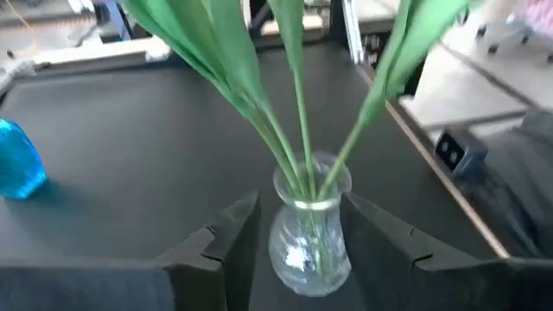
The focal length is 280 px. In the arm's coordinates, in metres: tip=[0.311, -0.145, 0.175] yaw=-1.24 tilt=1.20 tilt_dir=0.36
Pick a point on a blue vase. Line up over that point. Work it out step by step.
Blue vase: at (22, 169)
Spot straight below the gripper: below the image
Gap right in the image ≈ -0.358 m
Gap up in the image ≈ 0.189 m
Image right, in the arm's axes = (cos(yaw), sin(yaw)) = (cos(-1.24), sin(-1.24)) = (0.325, -0.946)
Image up, in the arm's axes = (-sin(yaw), cos(yaw)) = (0.946, 0.325)
Move = gap right × image right + gap up × image up = -0.358 × (0.325, -0.946) + 0.189 × (0.946, 0.325) = (0.062, 0.400) m
New position = tip + move = (0.311, -0.145) + (0.062, 0.400) = (0.373, 0.255) m
Length of the move = √(0.062² + 0.400²) = 0.405 m
Lined up to begin with (within 0.02 m)? 0.405 ≥ 0.02, so no
